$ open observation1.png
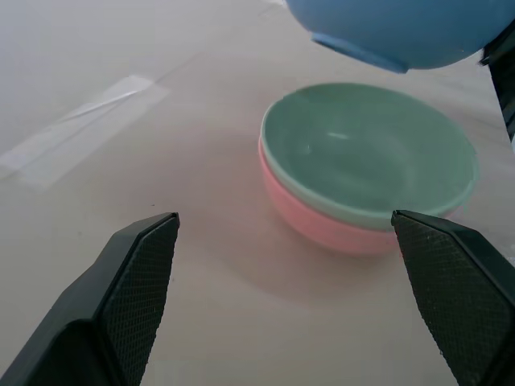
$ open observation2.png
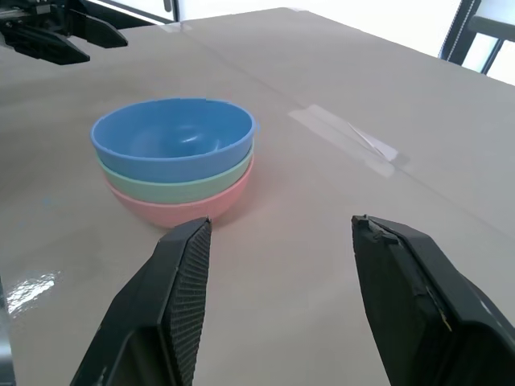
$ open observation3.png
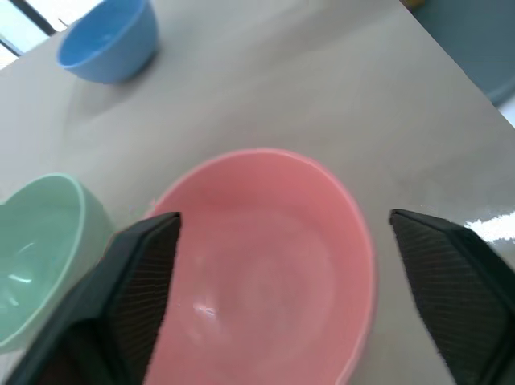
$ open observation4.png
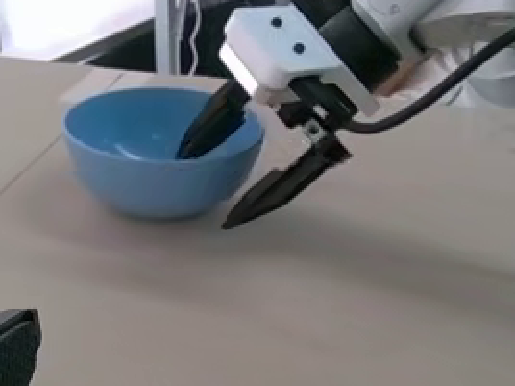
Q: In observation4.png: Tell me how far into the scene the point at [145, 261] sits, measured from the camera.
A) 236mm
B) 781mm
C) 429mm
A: C) 429mm
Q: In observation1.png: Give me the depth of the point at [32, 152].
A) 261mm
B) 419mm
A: A) 261mm
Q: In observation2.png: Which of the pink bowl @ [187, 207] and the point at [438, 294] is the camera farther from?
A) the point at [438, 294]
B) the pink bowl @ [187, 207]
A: B) the pink bowl @ [187, 207]
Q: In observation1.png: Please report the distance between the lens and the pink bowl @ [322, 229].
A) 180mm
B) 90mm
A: A) 180mm
